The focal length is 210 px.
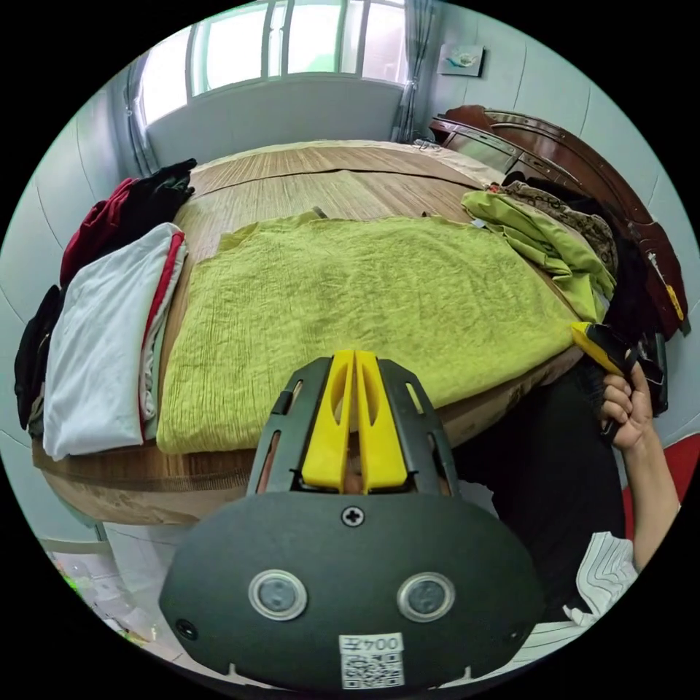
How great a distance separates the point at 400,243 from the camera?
0.32 meters

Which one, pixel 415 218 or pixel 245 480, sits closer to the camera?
pixel 245 480

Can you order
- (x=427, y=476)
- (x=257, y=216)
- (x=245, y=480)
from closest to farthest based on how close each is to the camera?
1. (x=427, y=476)
2. (x=245, y=480)
3. (x=257, y=216)

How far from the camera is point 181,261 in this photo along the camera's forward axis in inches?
10.84

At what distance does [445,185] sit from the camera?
24.15 inches

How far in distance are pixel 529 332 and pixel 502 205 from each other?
43.6cm

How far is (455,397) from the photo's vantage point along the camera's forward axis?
0.20 m

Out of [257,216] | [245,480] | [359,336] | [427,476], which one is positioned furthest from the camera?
[257,216]

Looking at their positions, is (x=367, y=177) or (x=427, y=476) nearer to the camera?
(x=427, y=476)

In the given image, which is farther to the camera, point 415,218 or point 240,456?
point 415,218

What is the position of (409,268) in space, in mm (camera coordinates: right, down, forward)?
(88, -135, 295)

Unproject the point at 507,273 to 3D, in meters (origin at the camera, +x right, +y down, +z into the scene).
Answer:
(0.306, -0.163, 0.317)

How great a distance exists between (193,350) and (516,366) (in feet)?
1.31

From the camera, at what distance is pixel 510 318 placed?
26.7 centimetres

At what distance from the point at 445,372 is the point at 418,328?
2.54 inches

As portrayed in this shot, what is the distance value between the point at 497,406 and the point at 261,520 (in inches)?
12.24

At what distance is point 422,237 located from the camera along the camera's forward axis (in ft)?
1.09

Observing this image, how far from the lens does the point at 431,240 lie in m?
0.33

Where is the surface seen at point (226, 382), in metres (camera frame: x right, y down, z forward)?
(-0.125, 0.026, 0.181)

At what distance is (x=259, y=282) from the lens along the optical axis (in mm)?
255

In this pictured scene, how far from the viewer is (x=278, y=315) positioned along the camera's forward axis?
0.760ft

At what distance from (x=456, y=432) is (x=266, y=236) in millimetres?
417

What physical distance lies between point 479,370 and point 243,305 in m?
0.30
